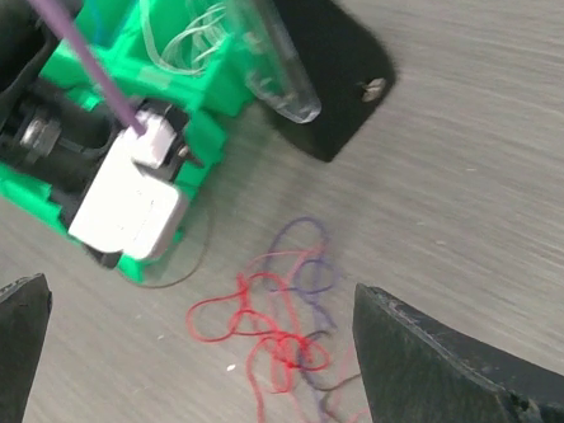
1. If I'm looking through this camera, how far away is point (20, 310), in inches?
5 inches.
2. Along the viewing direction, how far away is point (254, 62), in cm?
45 centimetres.
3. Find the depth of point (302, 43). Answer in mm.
405 millimetres.
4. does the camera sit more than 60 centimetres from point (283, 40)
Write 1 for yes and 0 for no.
0
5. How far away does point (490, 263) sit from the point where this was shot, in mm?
439 millimetres.
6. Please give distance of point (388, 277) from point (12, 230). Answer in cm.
45 centimetres.
